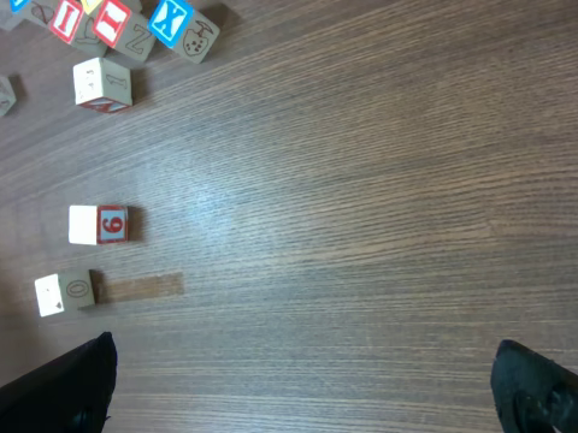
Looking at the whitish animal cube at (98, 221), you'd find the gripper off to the right in this shot.
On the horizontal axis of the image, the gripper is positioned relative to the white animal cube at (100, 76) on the right.
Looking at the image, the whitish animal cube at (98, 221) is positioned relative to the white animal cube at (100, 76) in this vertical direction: down.
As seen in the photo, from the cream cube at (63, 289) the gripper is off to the right.
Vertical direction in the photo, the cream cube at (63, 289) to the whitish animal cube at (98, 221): up.
